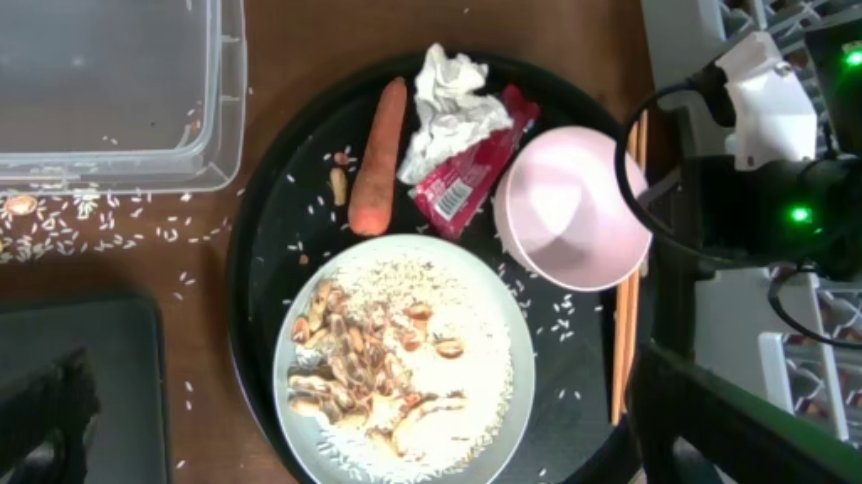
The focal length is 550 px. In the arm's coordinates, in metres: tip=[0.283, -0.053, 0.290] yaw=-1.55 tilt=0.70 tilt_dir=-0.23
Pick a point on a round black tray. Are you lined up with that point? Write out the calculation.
Round black tray: pixel (573, 447)
Going straight down, the gripper lands at: (275, 321)
Offset right in the image: about 0.228 m
Offset up in the image: about -0.093 m
Image right, in the arm's axes = (cos(yaw), sin(yaw)) = (cos(-1.55), sin(-1.55)) = (0.021, -1.000)
Image up, in the arm's axes = (-sin(yaw), cos(yaw)) = (1.000, 0.021)
Move = offset right * image right + offset up * image up = 0.228 * (0.021, -1.000) + (-0.093) * (1.000, 0.021) = (-0.088, -0.230) m
Goal = tip + move = (0.283, -0.053) + (-0.088, -0.230) = (0.195, -0.283) m
Length of the move = sqrt((-0.088)^2 + (-0.230)^2) = 0.246 m
Lined up (within 0.02 m)? 0.246 >= 0.02, so no
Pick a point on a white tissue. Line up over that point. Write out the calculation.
White tissue: pixel (461, 115)
Going straight down, the gripper lands at: (275, 321)
Offset right in the image: about 0.132 m
Offset up in the image: about 0.153 m
Image right, in the arm's axes = (cos(yaw), sin(yaw)) = (cos(-1.55), sin(-1.55)) = (0.021, -1.000)
Image up, in the arm's axes = (-sin(yaw), cos(yaw)) = (1.000, 0.021)
Move = offset right * image right + offset up * image up = 0.132 * (0.021, -1.000) + 0.153 * (1.000, 0.021) = (0.156, -0.129) m
Goal = tip + move = (0.283, -0.053) + (0.156, -0.129) = (0.439, -0.182) m
Length of the move = sqrt(0.156^2 + (-0.129)^2) = 0.202 m
Lined up already (within 0.02 m)? 0.202 >= 0.02, so no
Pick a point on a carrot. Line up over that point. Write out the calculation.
Carrot: pixel (372, 190)
Going straight down, the gripper lands at: (275, 321)
Offset right in the image: about 0.063 m
Offset up in the image: about 0.091 m
Image right, in the arm's axes = (cos(yaw), sin(yaw)) = (cos(-1.55), sin(-1.55)) = (0.021, -1.000)
Image up, in the arm's axes = (-sin(yaw), cos(yaw)) = (1.000, 0.021)
Move = offset right * image right + offset up * image up = 0.063 * (0.021, -1.000) + 0.091 * (1.000, 0.021) = (0.092, -0.061) m
Goal = tip + move = (0.283, -0.053) + (0.092, -0.061) = (0.375, -0.114) m
Length of the move = sqrt(0.092^2 + (-0.061)^2) = 0.110 m
Lined up already (within 0.02 m)? 0.110 >= 0.02, so no
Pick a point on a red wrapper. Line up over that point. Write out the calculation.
Red wrapper: pixel (454, 189)
Going straight down, the gripper lands at: (275, 321)
Offset right in the image: about 0.132 m
Offset up in the image: about 0.099 m
Image right, in the arm's axes = (cos(yaw), sin(yaw)) = (cos(-1.55), sin(-1.55)) = (0.021, -1.000)
Image up, in the arm's axes = (-sin(yaw), cos(yaw)) = (1.000, 0.021)
Move = offset right * image right + offset up * image up = 0.132 * (0.021, -1.000) + 0.099 * (1.000, 0.021) = (0.102, -0.130) m
Goal = tip + move = (0.283, -0.053) + (0.102, -0.130) = (0.385, -0.183) m
Length of the move = sqrt(0.102^2 + (-0.130)^2) = 0.165 m
Lined up already (within 0.02 m)? 0.165 >= 0.02, so no
